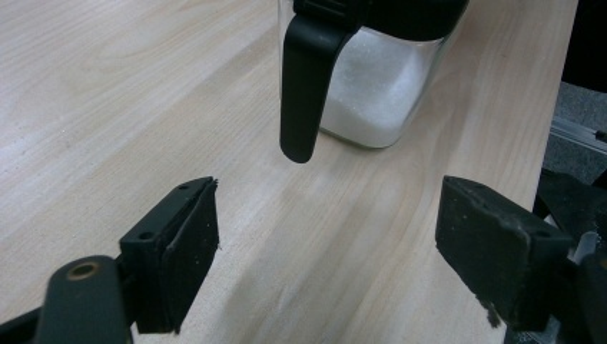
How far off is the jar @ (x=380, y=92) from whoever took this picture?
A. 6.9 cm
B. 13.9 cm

B

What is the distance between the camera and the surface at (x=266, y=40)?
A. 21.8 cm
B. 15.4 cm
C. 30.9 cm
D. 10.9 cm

A

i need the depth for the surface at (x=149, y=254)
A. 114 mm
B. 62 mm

B

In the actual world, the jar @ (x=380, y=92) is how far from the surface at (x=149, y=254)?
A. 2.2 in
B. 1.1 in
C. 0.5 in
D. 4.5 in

D

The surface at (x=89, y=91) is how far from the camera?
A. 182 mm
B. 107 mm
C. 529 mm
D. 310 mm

A

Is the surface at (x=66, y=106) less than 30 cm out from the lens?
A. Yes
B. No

A

